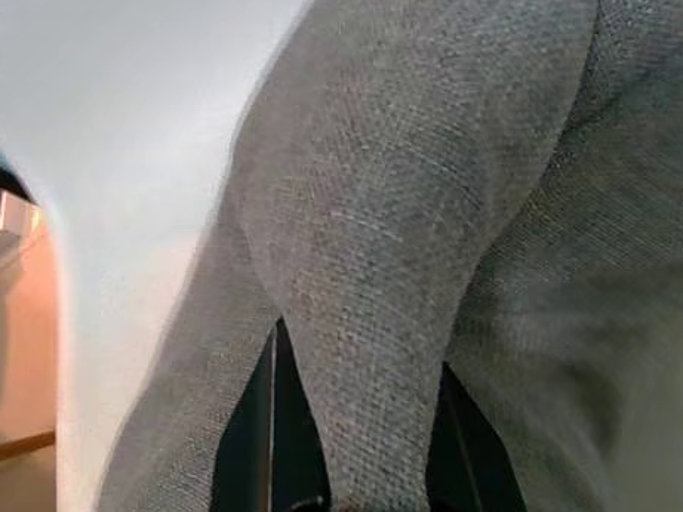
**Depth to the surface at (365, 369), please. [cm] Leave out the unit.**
6.7

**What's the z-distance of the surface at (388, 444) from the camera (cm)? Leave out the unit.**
6.6

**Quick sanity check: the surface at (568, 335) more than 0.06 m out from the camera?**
yes

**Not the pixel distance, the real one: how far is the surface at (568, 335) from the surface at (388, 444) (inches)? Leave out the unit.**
2.9

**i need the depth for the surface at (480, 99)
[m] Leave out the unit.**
0.080

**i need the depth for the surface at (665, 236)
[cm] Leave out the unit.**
12.3

